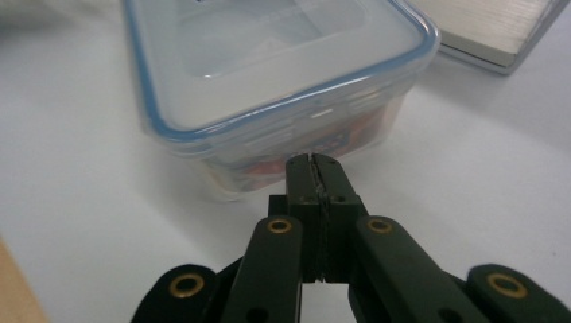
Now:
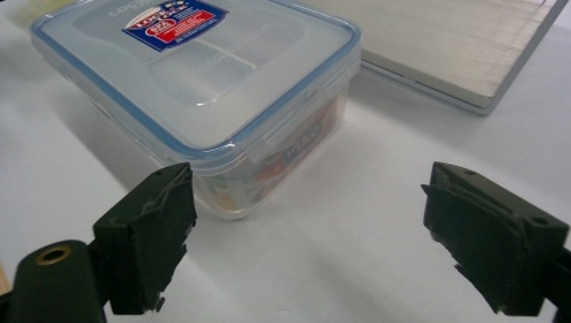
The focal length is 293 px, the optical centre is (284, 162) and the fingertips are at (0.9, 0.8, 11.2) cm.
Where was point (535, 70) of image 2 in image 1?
[564, 23]
